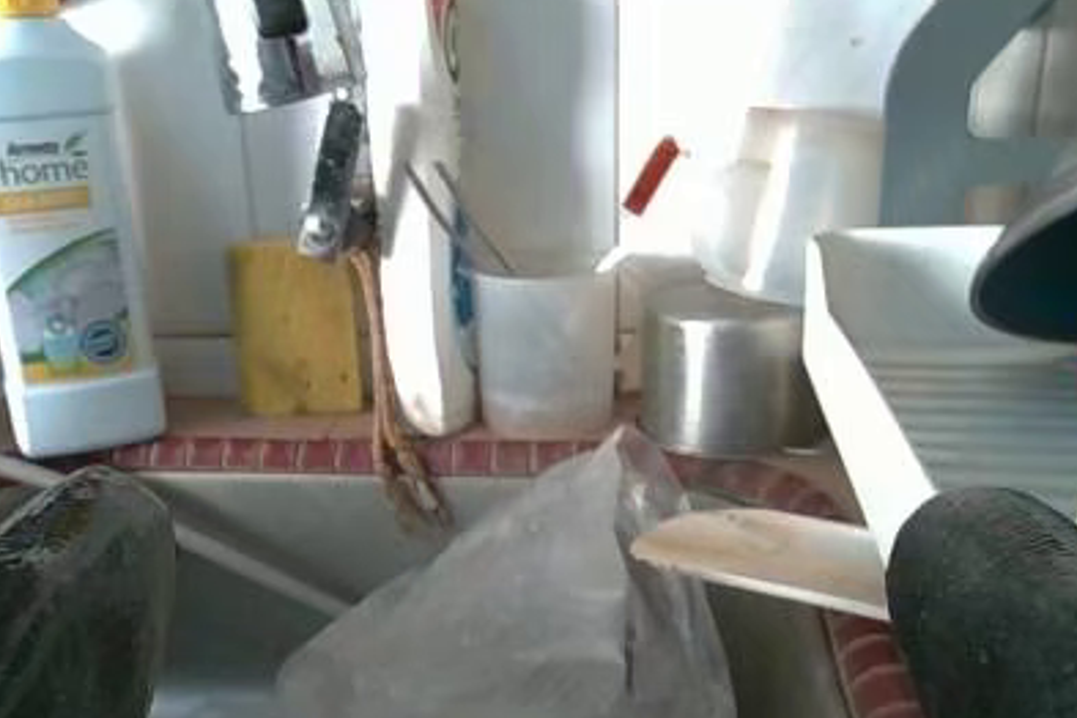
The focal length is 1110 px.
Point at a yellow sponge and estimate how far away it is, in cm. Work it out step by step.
Position in the image: (294, 322)
Edges: (288, 244), (304, 413)
Apparent span = sqrt((304 - 288)^2 + (413 - 244)^2) = 170 px
Real span: about 8.7 cm
Depth = focal length * real span / apparent span = 1110 * 8.7 / 170 = 56.8 cm
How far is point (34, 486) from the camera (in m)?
0.543
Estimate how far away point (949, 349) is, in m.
0.463
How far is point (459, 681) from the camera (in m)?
0.428
